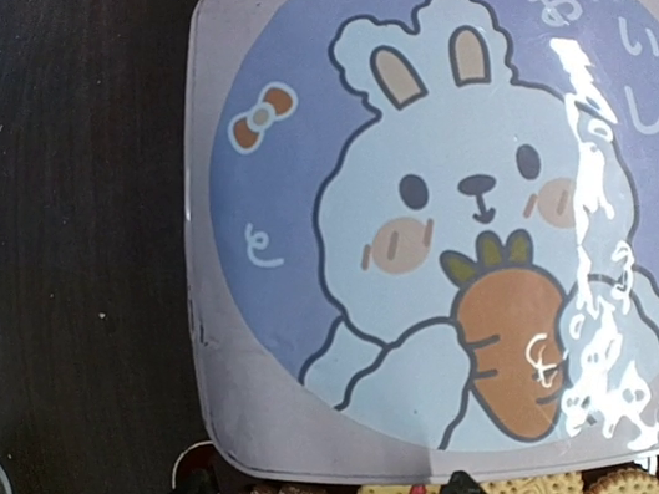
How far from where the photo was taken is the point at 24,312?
0.802 ft

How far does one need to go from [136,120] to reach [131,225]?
6.6cm

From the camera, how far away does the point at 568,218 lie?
99mm

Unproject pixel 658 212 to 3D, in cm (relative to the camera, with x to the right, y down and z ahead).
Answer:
(9.2, -1.2, 9.3)

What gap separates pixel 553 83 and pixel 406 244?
0.213 feet

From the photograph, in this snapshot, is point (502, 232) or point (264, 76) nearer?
point (502, 232)

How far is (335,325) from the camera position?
11.0 centimetres

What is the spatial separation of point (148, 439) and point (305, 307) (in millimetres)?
158

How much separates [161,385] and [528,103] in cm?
20.9

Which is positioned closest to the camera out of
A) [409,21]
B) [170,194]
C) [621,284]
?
[621,284]

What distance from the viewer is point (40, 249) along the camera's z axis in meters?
0.24

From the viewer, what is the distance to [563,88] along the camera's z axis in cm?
10.3

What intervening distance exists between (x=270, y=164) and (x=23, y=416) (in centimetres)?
28.2

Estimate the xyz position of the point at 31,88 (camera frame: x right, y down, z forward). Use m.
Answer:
(-0.247, -0.138, 0.275)

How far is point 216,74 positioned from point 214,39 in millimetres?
15

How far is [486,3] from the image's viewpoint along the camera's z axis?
111 millimetres

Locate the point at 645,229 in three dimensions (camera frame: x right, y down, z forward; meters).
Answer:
(0.087, -0.006, 0.094)

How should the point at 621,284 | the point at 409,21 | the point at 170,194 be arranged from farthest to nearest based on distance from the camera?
the point at 170,194 → the point at 409,21 → the point at 621,284

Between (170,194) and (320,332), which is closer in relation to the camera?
(320,332)

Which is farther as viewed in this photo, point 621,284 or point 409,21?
point 409,21

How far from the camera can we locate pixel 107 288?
221mm

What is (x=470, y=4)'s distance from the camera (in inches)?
4.39

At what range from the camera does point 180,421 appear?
19.7 cm
